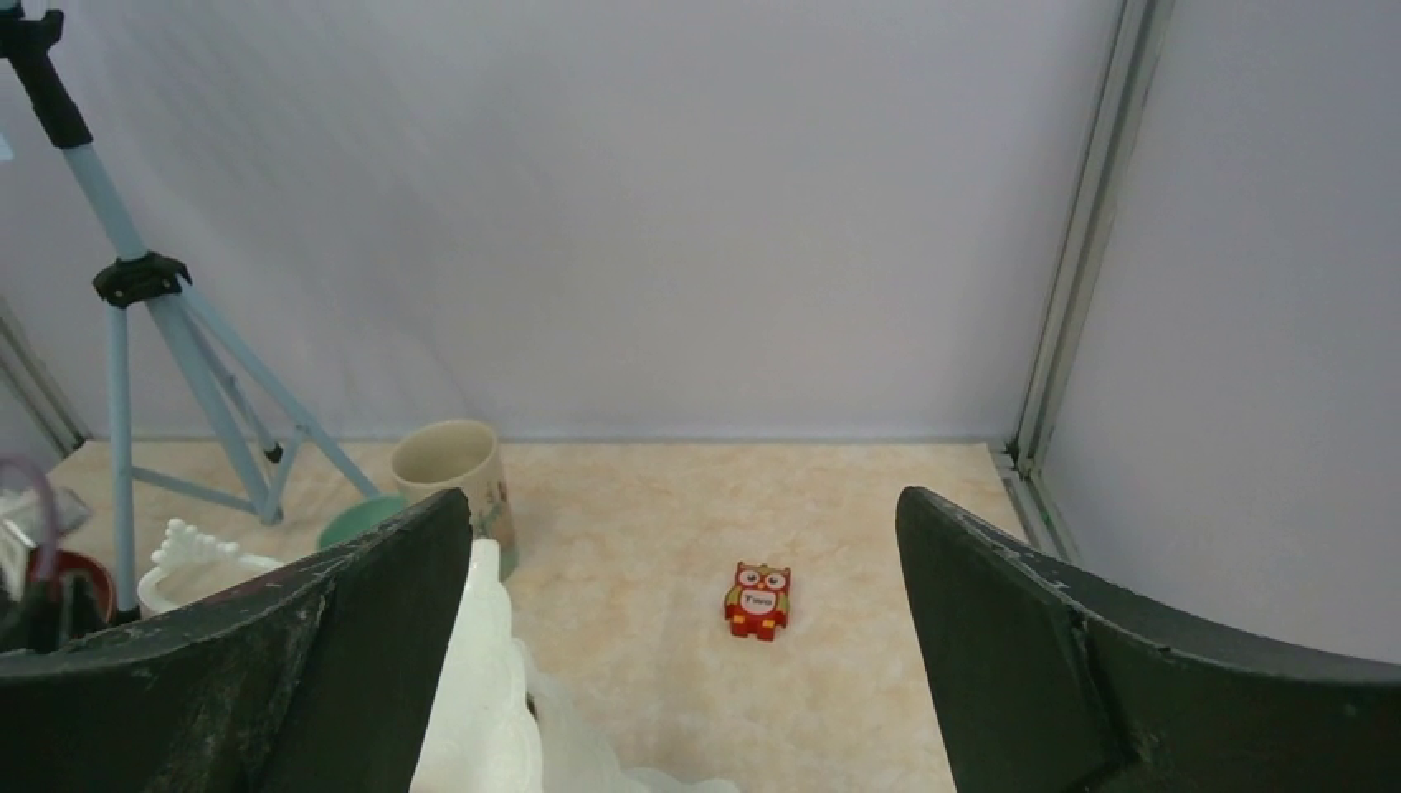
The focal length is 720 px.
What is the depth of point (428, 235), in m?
0.749
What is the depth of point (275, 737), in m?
0.075
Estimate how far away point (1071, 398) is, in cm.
74.8
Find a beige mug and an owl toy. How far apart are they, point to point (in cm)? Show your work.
Beige mug: at (445, 458), depth ≈ 64.7 cm
Owl toy: at (755, 602), depth ≈ 61.2 cm
Difference in the image plane ≈ 30.4 cm
Depth difference = 64.7 - 61.2 = 3.5 cm
Straight-line distance = √(difference in the image plane² + depth difference²) = √(30.4² + 3.5²) = 30.6 cm
